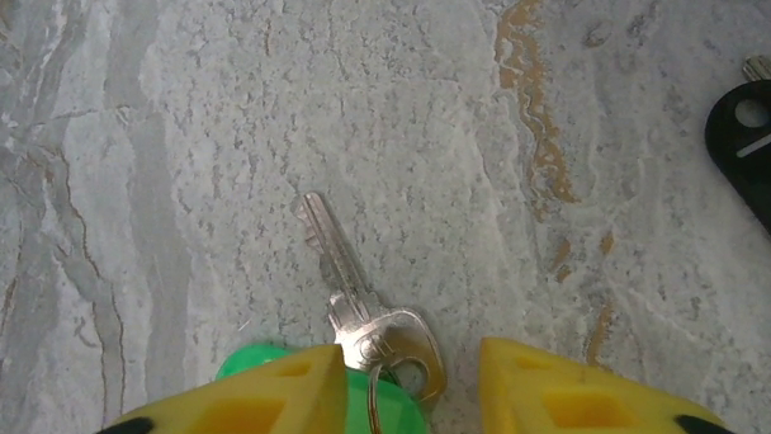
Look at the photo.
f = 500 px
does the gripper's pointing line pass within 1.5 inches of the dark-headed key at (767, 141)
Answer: no
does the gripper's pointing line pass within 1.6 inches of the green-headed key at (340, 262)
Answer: yes
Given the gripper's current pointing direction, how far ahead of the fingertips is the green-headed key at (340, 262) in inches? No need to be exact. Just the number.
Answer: 1
